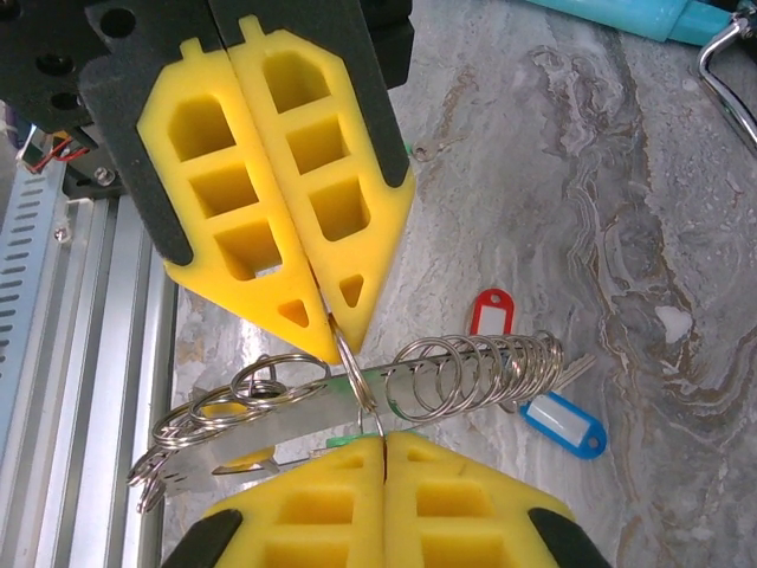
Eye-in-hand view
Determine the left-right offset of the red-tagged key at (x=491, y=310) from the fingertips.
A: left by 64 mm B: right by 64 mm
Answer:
B
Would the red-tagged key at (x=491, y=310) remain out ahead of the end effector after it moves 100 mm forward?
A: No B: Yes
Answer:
B
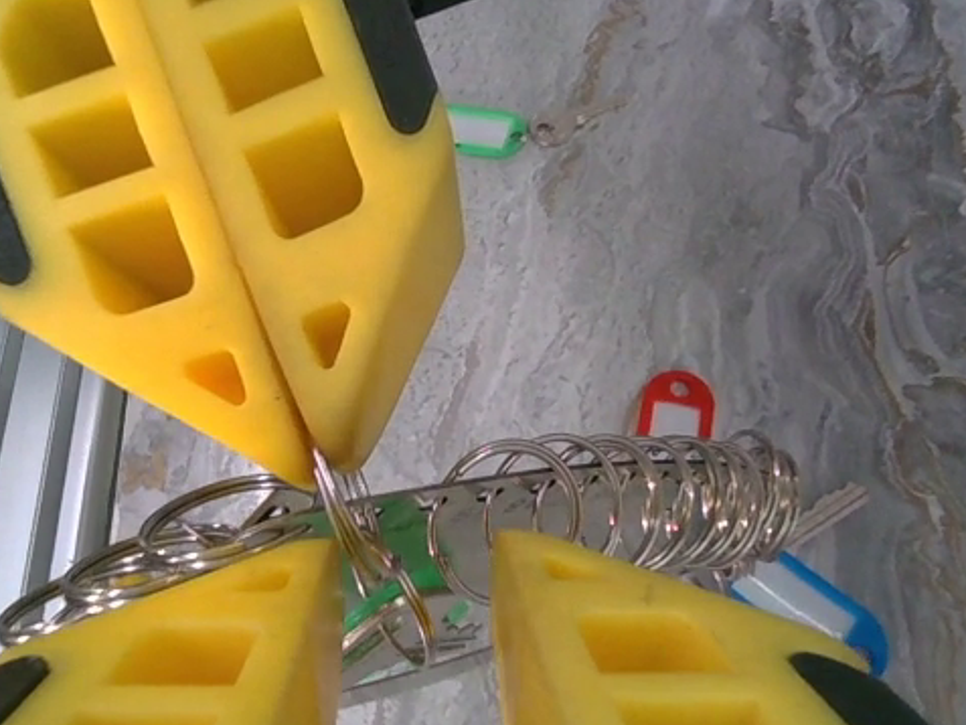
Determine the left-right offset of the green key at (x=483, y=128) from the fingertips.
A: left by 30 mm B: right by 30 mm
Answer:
B
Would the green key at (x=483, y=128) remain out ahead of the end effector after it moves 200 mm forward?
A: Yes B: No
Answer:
A
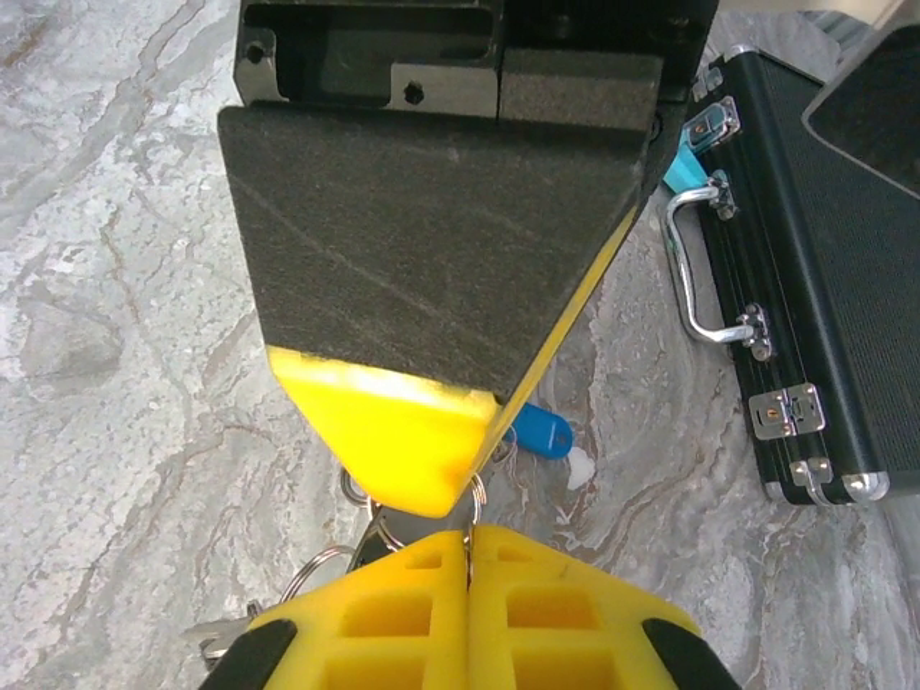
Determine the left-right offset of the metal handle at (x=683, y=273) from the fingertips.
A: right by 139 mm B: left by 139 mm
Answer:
A
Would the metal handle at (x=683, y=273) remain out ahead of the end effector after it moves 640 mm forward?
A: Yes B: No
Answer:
B
